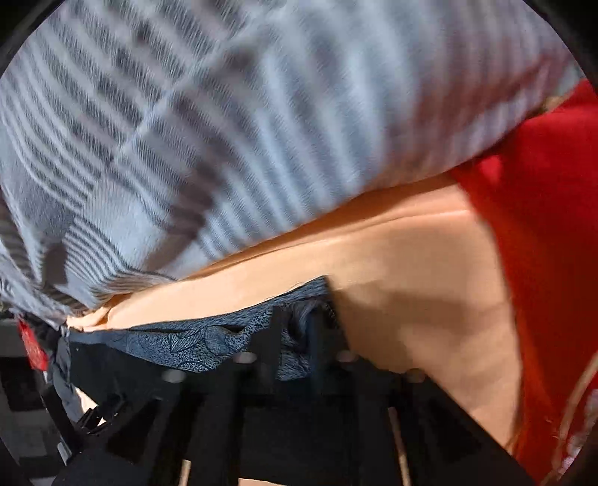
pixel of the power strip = not in the image
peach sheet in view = yes
